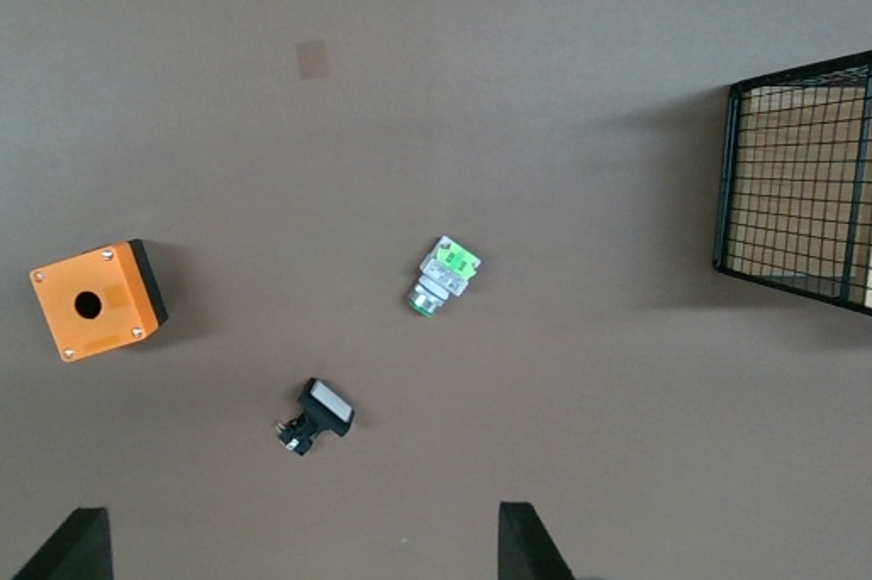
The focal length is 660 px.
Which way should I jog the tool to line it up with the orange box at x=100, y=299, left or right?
Left.
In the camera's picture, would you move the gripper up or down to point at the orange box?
Up.
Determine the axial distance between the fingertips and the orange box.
About 13.4 inches.
